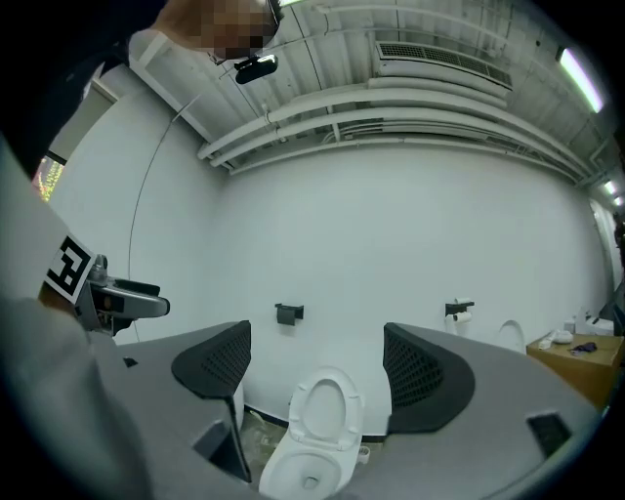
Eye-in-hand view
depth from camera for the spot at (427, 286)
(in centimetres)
Somewhere near 79.4cm.
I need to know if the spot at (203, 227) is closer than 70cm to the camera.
No
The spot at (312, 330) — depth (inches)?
36.9in or so.
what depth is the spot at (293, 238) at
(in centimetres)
Maybe 115.6cm.
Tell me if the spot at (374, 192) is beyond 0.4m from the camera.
Yes
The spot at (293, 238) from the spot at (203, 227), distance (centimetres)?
Just about 111.8cm.
